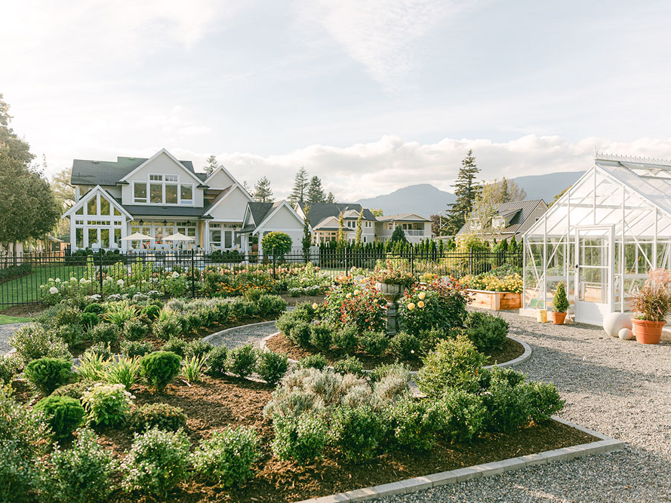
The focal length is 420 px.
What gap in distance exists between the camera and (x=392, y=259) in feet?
61.2

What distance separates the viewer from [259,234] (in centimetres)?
3306

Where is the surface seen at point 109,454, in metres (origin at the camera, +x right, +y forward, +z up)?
(-1.80, 3.31, -1.61)

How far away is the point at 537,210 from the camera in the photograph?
143 ft

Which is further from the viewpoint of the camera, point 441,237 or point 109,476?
point 441,237

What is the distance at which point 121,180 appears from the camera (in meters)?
32.3

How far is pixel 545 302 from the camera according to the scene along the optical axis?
12133 mm

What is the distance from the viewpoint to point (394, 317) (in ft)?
27.2

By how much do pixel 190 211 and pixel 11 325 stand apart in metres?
23.8

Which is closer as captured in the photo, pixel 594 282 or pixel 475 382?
pixel 475 382

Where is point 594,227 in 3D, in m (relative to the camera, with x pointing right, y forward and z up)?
(6.96, 11.38, 0.65)

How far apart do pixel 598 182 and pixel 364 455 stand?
36.0 feet

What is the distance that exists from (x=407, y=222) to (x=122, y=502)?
199 ft

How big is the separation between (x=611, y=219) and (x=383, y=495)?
36.5 ft

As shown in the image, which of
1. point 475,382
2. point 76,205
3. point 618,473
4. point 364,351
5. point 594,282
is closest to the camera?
point 618,473

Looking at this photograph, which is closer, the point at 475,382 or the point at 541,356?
the point at 475,382

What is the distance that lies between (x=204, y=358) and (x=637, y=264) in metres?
11.4

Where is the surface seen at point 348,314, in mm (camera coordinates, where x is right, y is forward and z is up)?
(242, 8050, -1200)

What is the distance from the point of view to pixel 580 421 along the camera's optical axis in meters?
5.07

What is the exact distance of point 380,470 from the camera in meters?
3.71

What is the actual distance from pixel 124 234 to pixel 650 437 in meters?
30.9

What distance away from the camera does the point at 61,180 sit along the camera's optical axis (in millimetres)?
48455

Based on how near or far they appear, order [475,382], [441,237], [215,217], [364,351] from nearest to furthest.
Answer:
[475,382] → [364,351] → [215,217] → [441,237]
